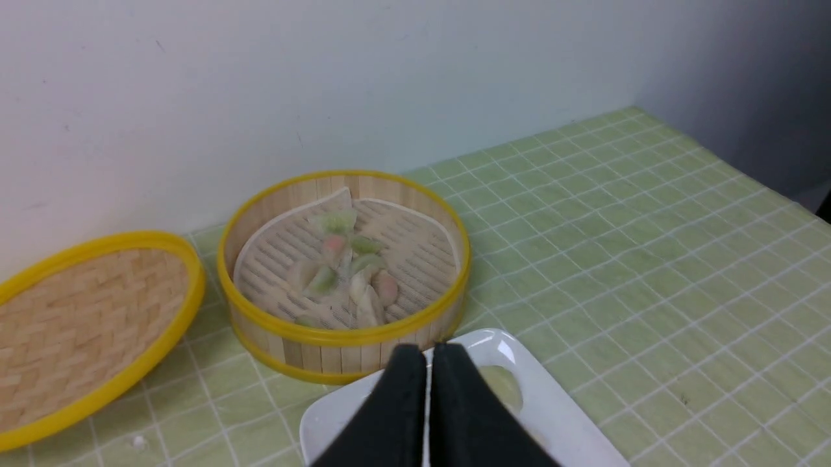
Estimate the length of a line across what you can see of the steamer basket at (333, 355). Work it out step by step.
Physical size ~ 25.8 cm
Edges: (231, 319), (460, 219)
Size in pixels = sqrt((460 - 231)**2 + (319 - 219)**2) = 250 px
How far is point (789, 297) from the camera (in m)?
0.679
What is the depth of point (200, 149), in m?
0.648
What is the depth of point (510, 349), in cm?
57.4
